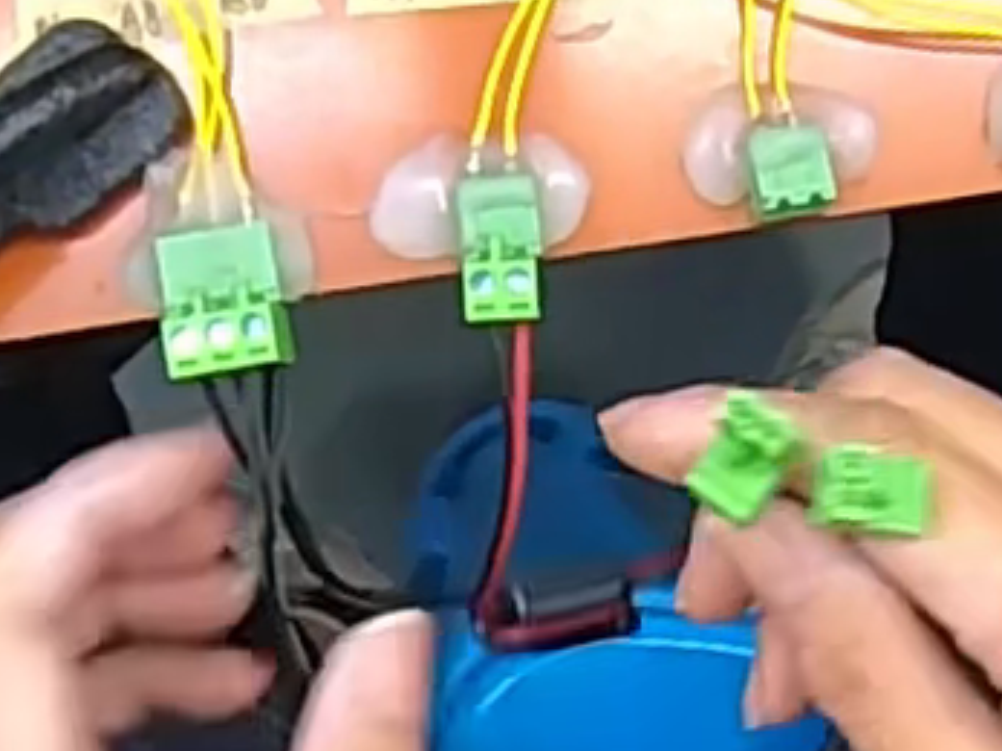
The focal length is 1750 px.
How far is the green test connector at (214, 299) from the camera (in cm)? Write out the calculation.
Opposite edges: (211, 223), (231, 376)
Real size ≈ 2.3 cm
Size in pixels = √((231 - 211)² + (376 - 223)²) = 154 px
Distance = focal length × real size / size in pixels = 1750 × 2.3 / 154 = 26.1 cm
